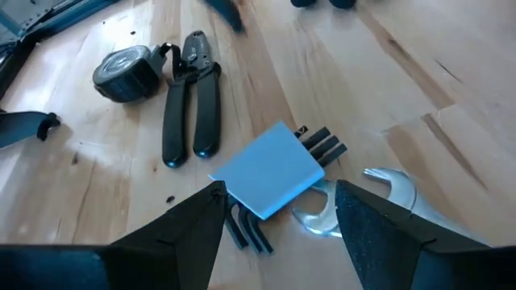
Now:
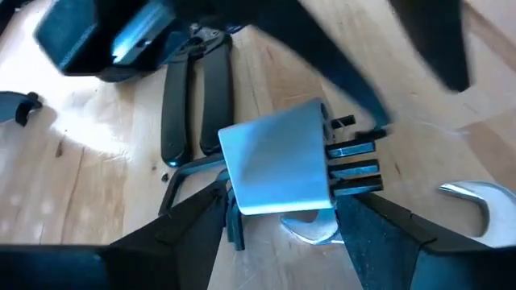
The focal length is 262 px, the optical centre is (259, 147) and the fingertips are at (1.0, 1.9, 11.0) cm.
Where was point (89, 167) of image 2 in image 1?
[100, 171]
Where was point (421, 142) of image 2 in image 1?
[356, 142]
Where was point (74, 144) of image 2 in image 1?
[88, 153]
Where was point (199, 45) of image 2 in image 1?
[194, 72]
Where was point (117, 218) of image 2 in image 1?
[123, 209]
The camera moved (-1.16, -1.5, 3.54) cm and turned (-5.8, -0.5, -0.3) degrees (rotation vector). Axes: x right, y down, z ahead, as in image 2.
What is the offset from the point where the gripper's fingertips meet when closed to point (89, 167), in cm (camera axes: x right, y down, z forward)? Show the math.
In image 1: (100, 171)
Lens distortion: small
Corrected for the turn = (100, 171) rotated by (5.8, 0.5, 0.3) degrees = (104, 144)
Parallax in y = 144 - 167 = -23 px
Pixels from centre = 144 - 147 = -3 px
Depth = (focal length · move down - pixels from centre · move ahead) / parallax = (262 · (-1.5) - (-3) · 3.54) / (-23) = (-393 - (-10.62)) / (-23) = -382.38 / (-23) = 16.6 cm
Right of the camera = (x - centre x) · depth / focal length = (89 - 259) · 16.6 / 262 = -10.8 cm
Down from the camera = (y - centre y) · depth / focal length = (167 - 147) · 16.6 / 262 = 1.3 cm
From the fingertips = (right, down, depth) - fingertips = (-10.8, 1.3, 16.6) - (1.0, 1.9, 11.0) = (-11.8, -0.6, 5.6) cm
Would the fingertips close on that exact spot? no
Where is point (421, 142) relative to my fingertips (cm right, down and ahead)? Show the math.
In image 1: (356, 142)
Lens distortion: small
Corrected for the turn = (356, 142) rotated by (5.8, 0.5, 0.3) degrees = (359, 116)
Parallax in x = 359 - 421 = -62 px
Pixels from centre = 359 - 259 = 100 px
Depth = (focal length · move right - pixels from centre · move ahead) / parallax = (262 · (-1.16) - 100 · 3.54) / (-62) = (-303.92 - 354) / (-62) = -657.92 / (-62) = 10.6 cm
Right of the camera = (x - centre x) · depth / focal length = (421 - 259) · 10.6 / 262 = 6.6 cm
Down from the camera = (y - centre y) · depth / focal length = (142 - 147) · 10.6 / 262 = -0.2 cm
From the fingertips = (right, down, depth) - fingertips = (6.6, -0.2, 10.6) - (1.0, 1.9, 11.0) = (5.6, -2.1, -0.4) cm
Would the fingertips close on that exact spot? no
